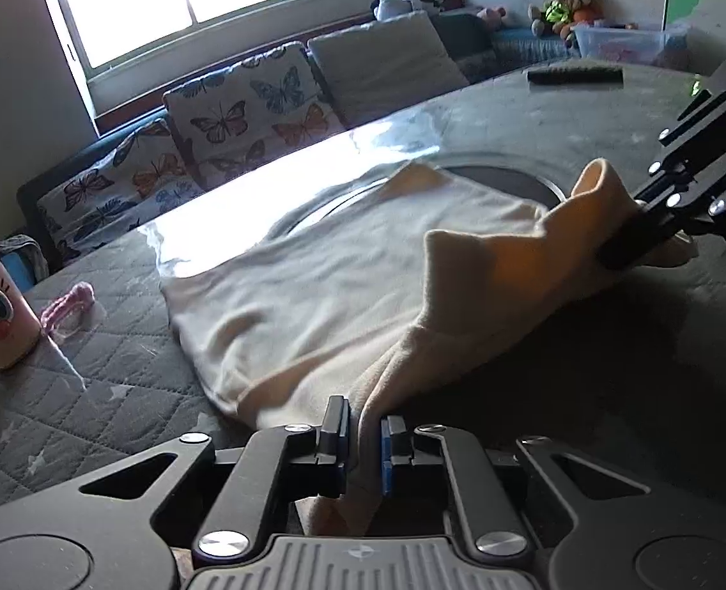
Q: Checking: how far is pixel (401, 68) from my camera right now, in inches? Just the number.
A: 73.0
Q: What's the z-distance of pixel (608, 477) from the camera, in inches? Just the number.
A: 3.0
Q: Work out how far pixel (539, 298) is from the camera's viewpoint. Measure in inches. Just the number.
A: 7.0
